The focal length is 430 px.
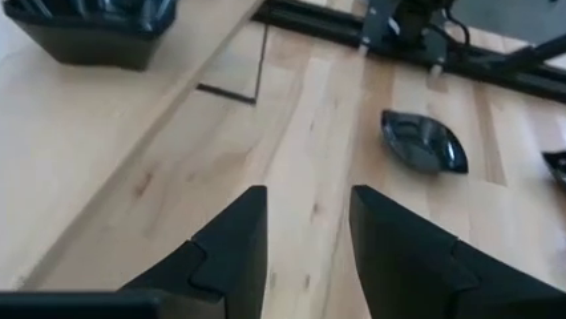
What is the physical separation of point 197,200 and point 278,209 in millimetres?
73

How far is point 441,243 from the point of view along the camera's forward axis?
0.247 feet

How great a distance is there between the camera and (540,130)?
554 millimetres

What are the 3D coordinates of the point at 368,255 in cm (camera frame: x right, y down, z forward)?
(1.8, 2.0, 9.3)

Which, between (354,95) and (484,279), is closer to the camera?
(484,279)

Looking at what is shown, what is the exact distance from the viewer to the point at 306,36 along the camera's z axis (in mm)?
640

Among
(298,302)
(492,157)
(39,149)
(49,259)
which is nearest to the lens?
(49,259)

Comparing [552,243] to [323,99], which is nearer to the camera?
[552,243]

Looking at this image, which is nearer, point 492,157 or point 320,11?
point 492,157

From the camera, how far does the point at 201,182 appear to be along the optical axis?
39.9 centimetres

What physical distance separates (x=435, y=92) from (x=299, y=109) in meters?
0.203

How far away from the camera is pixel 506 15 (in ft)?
9.554

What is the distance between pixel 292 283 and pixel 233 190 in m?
0.104

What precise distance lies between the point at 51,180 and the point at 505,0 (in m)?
3.622

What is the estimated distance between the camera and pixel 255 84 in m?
0.529

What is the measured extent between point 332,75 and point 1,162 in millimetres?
441

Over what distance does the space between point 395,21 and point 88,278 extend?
20.26 inches

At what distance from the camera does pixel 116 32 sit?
8.98 inches

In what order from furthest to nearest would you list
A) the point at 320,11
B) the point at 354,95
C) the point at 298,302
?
the point at 320,11 > the point at 354,95 > the point at 298,302

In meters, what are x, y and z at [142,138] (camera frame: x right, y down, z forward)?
(-0.073, -0.011, 0.222)

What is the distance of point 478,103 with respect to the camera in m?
0.579

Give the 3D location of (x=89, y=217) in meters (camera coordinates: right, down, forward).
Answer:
(-0.086, 0.026, 0.191)

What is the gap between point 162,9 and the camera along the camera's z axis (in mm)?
257
